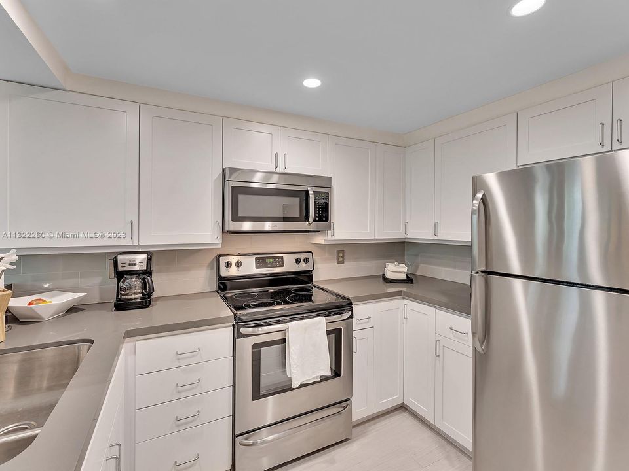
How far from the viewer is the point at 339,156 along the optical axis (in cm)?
247

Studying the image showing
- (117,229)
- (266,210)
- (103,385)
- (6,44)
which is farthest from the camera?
(266,210)

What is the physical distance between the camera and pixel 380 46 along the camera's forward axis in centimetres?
141

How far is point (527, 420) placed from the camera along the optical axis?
130 centimetres

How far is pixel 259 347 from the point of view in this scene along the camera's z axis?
1.77 m

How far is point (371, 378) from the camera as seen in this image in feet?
7.36

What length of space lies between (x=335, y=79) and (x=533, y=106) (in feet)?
4.00

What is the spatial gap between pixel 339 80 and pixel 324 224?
39.7 inches

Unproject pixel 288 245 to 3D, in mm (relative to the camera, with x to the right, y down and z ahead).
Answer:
(-219, 86, 2580)

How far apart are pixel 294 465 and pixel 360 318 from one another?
99 centimetres

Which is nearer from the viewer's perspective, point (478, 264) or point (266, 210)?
point (478, 264)

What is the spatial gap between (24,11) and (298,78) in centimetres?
116

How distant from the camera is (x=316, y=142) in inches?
93.1

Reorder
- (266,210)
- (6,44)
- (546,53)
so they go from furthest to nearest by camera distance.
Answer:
1. (266,210)
2. (546,53)
3. (6,44)

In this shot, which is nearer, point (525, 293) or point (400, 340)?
point (525, 293)

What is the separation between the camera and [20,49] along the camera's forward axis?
1.25 meters

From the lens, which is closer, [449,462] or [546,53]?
[546,53]

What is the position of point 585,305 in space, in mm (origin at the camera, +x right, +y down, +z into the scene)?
(1005, 259, 1131)

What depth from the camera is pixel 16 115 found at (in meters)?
1.53

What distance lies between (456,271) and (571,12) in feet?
6.34

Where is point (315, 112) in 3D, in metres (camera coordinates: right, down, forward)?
(0.01, -0.90, 2.24)

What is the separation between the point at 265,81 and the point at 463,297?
193 centimetres

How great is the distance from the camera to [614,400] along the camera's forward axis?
1.07 m
